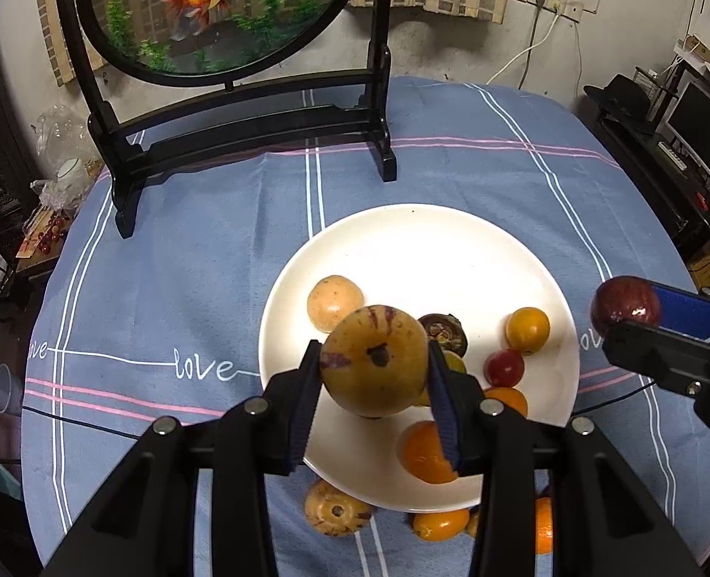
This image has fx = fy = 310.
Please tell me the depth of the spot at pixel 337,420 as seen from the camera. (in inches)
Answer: The camera is 8.4 in from the spot at pixel 337,420.
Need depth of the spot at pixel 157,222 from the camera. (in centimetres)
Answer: I'd estimate 31.6 cm.
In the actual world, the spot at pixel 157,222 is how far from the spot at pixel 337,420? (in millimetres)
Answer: My estimate is 299 mm.
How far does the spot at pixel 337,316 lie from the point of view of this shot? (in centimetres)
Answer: 23.2 cm, roughly.
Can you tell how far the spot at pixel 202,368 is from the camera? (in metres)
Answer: It's about 0.230 m away.
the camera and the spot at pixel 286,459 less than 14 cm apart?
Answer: Yes
